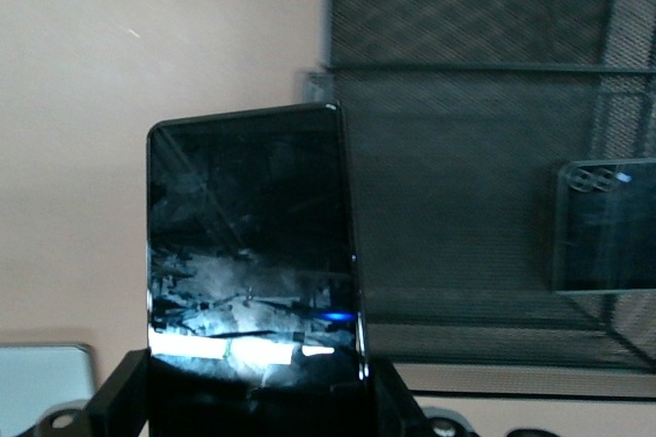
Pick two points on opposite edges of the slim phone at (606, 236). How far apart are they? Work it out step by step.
True size ≈ 8.0 cm
Endpoints: (606, 160), (606, 290)
Apparent size = 290 − 160 = 130 px
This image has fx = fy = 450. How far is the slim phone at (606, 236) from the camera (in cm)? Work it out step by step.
Depth = focal length × true size / apparent size = 450 × 8.0 / 130 = 27.7 cm
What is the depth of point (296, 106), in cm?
16.1
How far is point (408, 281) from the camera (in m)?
0.421
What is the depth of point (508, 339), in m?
0.348
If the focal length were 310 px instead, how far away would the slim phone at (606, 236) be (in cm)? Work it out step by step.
Depth = focal length × true size / apparent size = 310 × 8.0 / 130 = 19.1 cm
